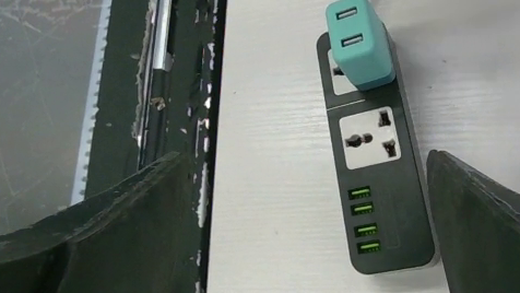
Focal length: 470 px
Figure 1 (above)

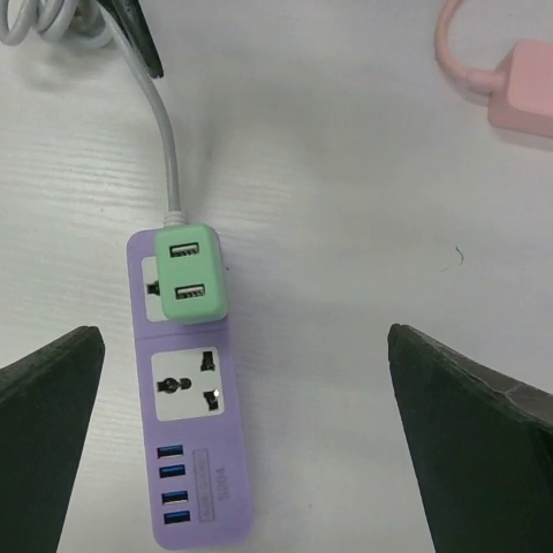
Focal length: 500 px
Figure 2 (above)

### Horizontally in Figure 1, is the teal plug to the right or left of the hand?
right

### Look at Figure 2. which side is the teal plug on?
left

